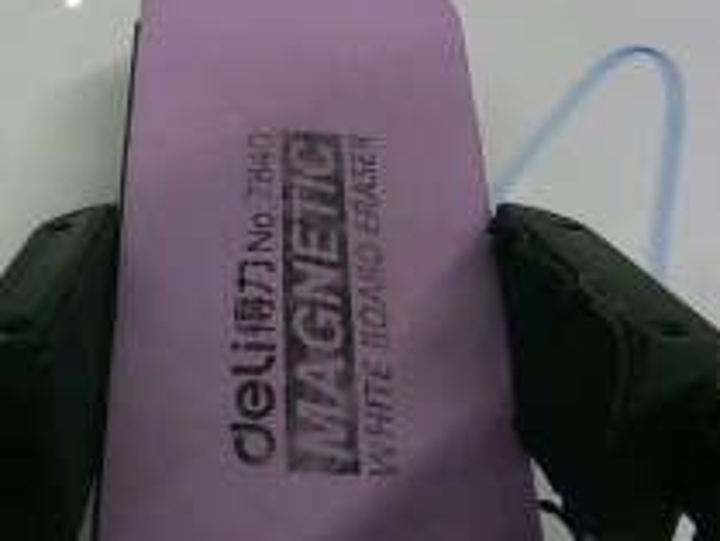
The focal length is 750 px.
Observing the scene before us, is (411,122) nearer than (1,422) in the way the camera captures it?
No

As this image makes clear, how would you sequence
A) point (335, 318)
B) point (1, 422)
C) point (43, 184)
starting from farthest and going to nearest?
1. point (43, 184)
2. point (335, 318)
3. point (1, 422)

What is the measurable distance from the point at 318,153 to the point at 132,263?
27mm

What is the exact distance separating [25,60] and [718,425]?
5.03 inches

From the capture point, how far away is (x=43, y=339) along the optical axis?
0.209 ft

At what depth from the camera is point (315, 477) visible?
3.10 inches

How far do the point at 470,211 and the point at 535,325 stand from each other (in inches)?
0.69

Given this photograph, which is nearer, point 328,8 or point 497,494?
point 497,494

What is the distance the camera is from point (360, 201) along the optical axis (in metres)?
0.092

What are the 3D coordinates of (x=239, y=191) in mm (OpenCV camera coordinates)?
(-15, -10, 90)

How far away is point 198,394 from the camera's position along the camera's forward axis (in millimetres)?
79

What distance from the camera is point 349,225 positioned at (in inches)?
3.57

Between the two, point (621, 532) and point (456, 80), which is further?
point (456, 80)

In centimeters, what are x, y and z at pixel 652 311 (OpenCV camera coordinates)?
(2.6, 0.4, 7.4)

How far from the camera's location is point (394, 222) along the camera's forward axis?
0.092m

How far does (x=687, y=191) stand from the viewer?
0.150 meters

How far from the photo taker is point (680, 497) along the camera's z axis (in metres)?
0.077

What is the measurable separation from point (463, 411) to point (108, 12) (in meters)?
0.109

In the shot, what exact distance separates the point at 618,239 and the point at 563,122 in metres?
0.026

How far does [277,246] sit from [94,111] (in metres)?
0.068

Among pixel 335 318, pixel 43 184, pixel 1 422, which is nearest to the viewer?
pixel 1 422

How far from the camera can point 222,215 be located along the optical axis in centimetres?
8.8

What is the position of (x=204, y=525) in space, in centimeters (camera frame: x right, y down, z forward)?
(-1.6, 2.6, 7.5)
